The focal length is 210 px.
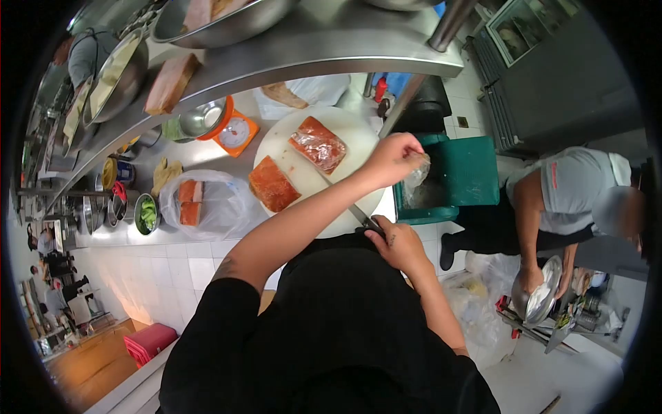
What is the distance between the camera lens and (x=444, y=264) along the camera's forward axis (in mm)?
1425

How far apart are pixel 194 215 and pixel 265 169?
346mm

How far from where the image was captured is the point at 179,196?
25.09 inches

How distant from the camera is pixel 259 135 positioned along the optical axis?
0.662 metres

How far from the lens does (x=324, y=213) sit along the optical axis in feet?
1.204

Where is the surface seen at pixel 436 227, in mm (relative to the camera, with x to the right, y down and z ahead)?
(771, 115, 1446)

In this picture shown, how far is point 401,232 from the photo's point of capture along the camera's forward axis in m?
0.415

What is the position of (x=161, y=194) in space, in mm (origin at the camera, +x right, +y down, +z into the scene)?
(-581, -61, 553)

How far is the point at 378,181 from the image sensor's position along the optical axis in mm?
356

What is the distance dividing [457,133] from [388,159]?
5.069ft

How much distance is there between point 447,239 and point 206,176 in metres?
1.467

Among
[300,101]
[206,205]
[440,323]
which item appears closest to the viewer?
[440,323]

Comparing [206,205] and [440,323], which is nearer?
[440,323]

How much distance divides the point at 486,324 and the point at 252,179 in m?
1.596

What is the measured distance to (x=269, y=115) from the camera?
1.817 ft

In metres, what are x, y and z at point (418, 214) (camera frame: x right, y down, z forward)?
(0.315, 0.008, 0.734)

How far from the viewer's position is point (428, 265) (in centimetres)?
40.0

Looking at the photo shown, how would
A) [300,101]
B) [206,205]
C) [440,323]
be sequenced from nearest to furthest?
[440,323], [300,101], [206,205]

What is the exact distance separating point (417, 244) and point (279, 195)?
342 millimetres

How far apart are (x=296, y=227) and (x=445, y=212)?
530 mm

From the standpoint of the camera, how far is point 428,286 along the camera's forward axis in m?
0.376

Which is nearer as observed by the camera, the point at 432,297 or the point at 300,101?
the point at 432,297

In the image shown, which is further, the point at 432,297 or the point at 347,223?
the point at 347,223
